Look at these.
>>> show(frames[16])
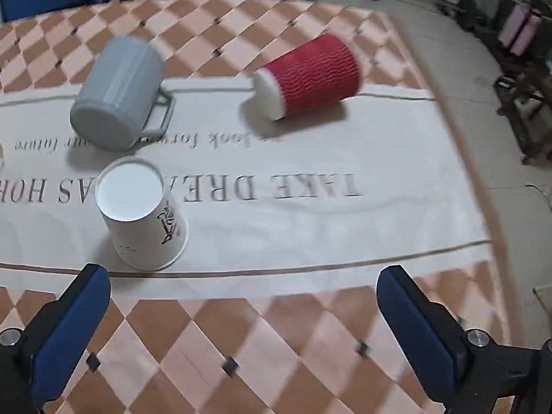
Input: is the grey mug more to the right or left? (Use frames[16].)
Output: Left.
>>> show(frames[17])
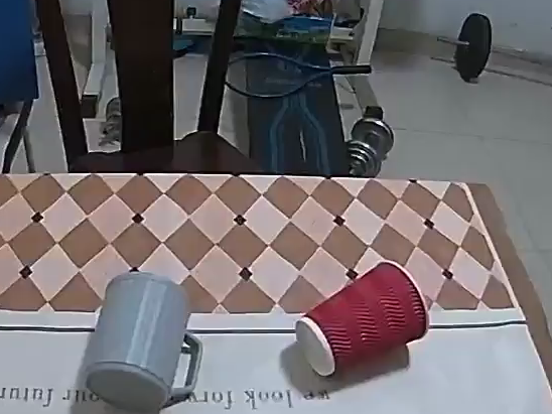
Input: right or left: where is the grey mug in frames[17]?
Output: Left.
